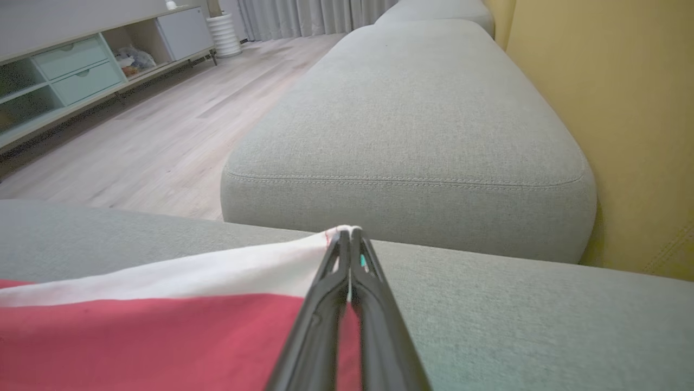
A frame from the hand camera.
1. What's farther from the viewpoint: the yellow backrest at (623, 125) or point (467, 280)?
the yellow backrest at (623, 125)
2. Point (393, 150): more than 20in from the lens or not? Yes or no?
no
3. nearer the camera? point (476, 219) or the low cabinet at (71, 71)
point (476, 219)
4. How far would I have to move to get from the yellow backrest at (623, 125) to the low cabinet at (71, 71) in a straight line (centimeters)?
246.9cm
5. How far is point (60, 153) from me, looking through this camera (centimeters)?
146.1cm
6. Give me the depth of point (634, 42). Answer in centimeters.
30.9cm
